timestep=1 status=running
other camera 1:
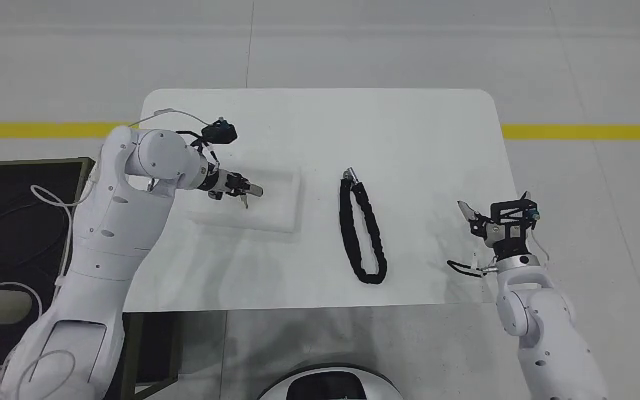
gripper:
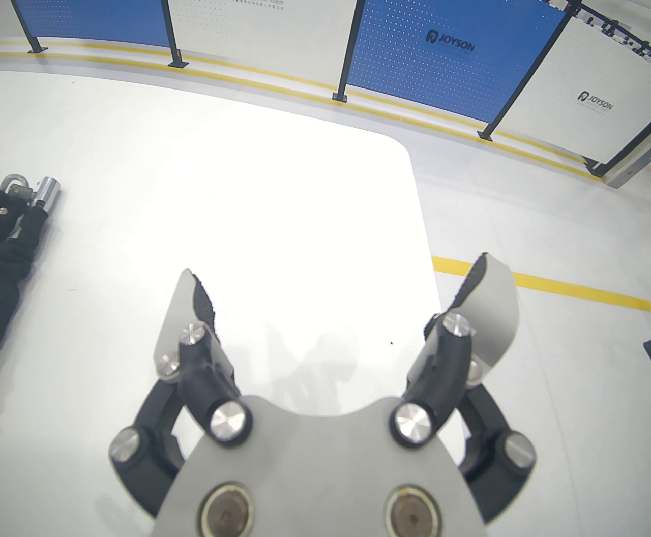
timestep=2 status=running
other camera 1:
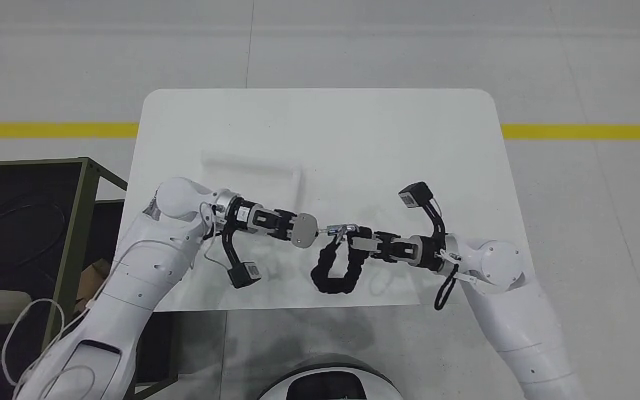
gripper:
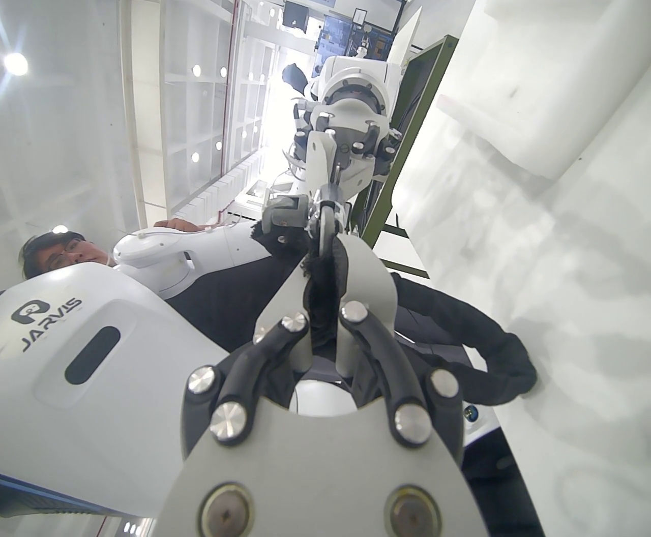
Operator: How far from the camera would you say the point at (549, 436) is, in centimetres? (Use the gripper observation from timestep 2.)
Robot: 16 centimetres
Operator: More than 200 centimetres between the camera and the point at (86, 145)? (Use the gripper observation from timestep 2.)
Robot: Yes
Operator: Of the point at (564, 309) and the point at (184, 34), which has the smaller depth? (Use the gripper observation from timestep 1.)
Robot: The point at (564, 309)
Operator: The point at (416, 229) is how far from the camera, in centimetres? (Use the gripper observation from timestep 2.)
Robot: 45 centimetres
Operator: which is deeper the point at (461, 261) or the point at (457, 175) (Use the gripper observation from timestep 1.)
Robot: The point at (457, 175)
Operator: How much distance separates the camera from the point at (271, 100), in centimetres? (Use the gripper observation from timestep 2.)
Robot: 533 centimetres
